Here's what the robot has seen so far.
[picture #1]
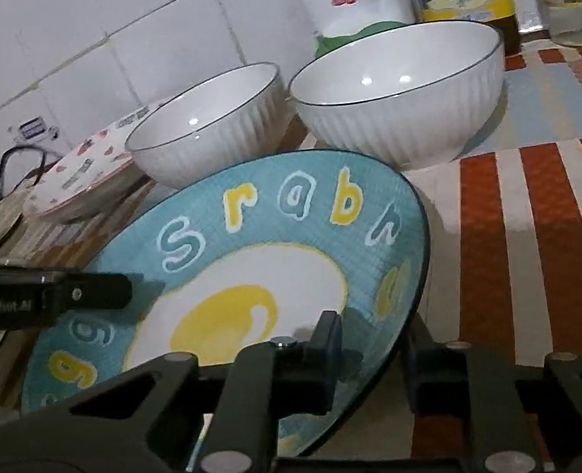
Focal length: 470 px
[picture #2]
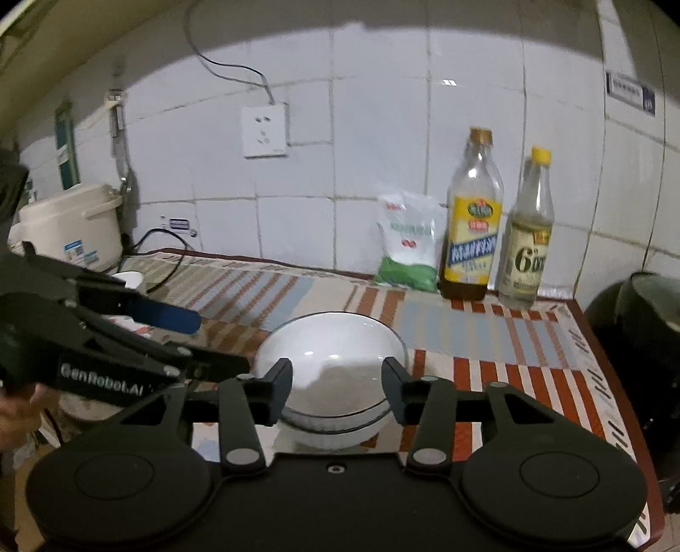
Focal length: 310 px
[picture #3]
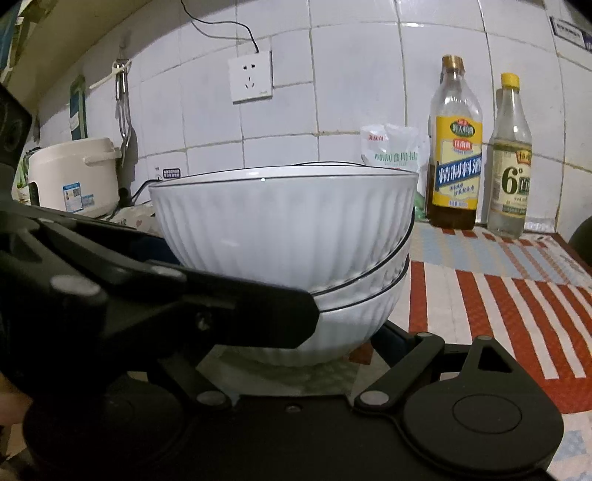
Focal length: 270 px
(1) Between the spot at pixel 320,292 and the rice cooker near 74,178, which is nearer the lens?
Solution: spot at pixel 320,292
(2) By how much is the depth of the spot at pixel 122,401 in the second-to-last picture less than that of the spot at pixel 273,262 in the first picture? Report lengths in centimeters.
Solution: 13.4
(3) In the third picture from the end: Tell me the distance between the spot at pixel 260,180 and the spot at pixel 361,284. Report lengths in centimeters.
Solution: 10.7
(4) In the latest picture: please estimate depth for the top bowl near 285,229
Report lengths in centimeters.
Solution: 6.6
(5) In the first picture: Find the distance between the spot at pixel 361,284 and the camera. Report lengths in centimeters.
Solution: 18.1
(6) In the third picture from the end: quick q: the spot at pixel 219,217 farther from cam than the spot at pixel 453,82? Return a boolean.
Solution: true
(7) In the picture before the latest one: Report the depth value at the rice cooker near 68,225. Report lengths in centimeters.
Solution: 47.1
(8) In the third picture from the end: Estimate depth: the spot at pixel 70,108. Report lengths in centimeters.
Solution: 57.6
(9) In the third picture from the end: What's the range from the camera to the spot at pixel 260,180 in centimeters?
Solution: 26.6
